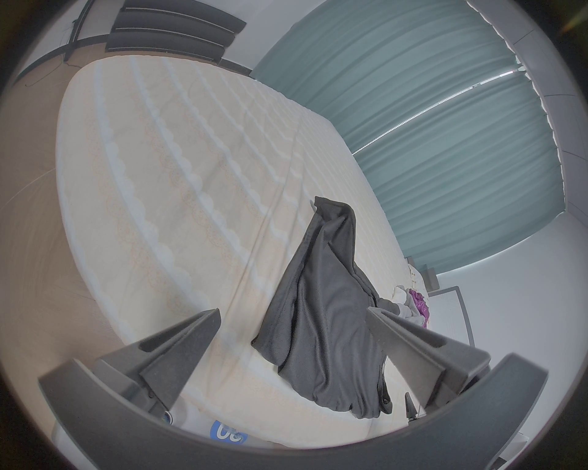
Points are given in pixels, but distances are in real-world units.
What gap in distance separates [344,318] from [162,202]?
0.350 metres

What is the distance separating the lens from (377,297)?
0.435m

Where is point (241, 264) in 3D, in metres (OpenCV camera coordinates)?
(-0.063, 0.036, 0.185)

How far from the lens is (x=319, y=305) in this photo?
0.207 m

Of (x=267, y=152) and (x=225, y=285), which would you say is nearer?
(x=225, y=285)

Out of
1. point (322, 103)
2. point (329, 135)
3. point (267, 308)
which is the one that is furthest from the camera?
point (322, 103)

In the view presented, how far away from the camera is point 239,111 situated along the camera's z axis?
286mm

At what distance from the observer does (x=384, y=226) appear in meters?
0.995

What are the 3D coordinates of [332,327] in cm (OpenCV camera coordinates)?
(6.8, 16.4, 25.1)

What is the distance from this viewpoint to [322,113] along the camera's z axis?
1.336 m

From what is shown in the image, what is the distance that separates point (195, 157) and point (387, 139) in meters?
1.604

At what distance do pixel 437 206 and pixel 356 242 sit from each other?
1.436 metres

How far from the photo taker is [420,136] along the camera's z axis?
1.020 metres

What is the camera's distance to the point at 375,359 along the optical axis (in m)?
0.317

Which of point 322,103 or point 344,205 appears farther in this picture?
point 322,103

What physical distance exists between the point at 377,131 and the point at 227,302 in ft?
5.507

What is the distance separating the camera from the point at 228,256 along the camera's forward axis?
0.176 m

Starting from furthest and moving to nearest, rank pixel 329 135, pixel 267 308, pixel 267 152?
pixel 329 135 > pixel 267 152 > pixel 267 308

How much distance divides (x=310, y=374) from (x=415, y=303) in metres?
0.732

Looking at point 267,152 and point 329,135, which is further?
point 329,135

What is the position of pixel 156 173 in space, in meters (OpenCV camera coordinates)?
(-0.156, -0.070, 0.139)

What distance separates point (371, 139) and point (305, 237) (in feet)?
4.893

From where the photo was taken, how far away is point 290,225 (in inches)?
10.65
